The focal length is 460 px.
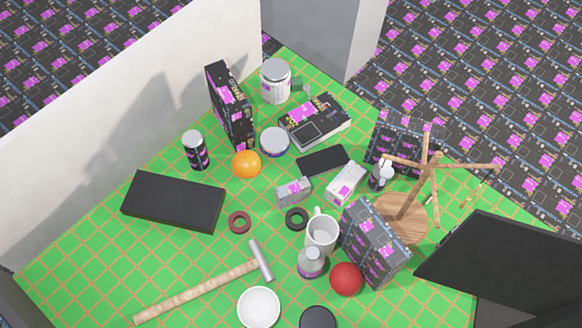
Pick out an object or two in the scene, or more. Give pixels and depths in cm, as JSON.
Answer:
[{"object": "jar", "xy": [275, 80], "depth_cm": 124.8}, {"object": "box", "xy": [371, 243], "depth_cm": 94.9}]

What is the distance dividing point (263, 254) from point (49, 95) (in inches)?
73.98

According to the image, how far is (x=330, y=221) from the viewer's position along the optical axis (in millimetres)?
1093

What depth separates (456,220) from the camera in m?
1.189

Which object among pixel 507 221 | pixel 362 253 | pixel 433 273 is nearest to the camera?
pixel 507 221

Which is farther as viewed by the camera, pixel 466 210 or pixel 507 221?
pixel 466 210

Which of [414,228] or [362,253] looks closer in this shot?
[362,253]

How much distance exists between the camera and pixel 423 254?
114.4cm

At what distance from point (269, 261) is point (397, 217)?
340mm

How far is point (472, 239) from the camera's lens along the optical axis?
754 mm

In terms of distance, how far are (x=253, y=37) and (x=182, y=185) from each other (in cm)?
58.5

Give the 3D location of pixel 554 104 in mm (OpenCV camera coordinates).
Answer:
(1418, -320, 2480)

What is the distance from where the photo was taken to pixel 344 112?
1.299 meters

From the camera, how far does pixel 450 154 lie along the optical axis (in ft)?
7.602

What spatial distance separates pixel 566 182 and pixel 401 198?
1.501 m

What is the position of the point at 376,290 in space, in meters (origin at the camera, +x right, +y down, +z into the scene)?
(0.202, 0.301, 1.091)

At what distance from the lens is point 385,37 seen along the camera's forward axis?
2.678 m

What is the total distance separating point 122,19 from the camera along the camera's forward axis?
269.1cm
